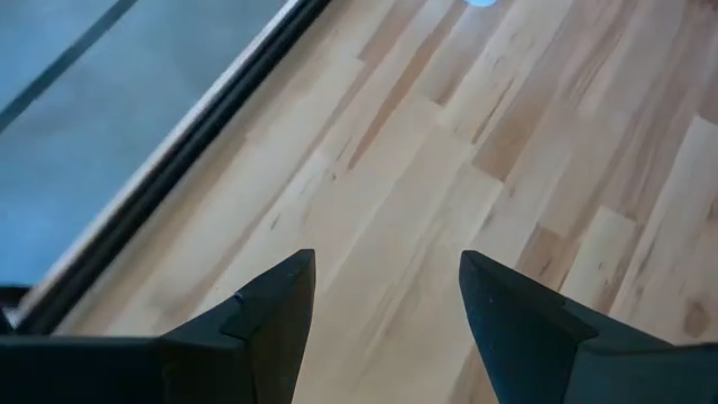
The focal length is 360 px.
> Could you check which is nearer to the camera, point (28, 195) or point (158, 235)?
point (158, 235)
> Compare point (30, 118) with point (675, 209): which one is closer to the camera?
point (675, 209)
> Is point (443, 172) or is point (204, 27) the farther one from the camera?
point (204, 27)
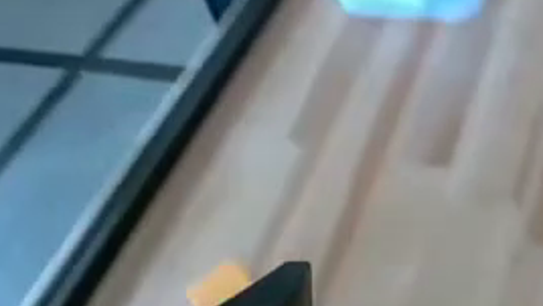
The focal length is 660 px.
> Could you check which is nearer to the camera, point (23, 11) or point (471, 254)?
point (471, 254)
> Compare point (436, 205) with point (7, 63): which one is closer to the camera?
point (436, 205)
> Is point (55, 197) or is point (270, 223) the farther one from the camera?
point (55, 197)
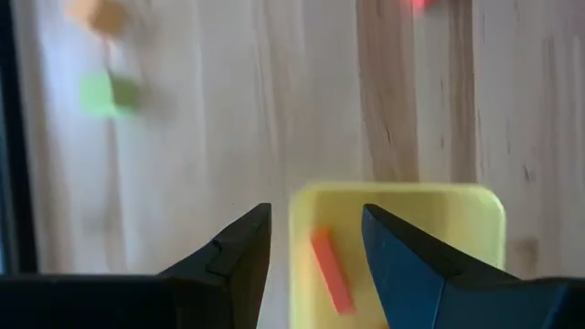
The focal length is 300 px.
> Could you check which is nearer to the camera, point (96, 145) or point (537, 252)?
point (537, 252)
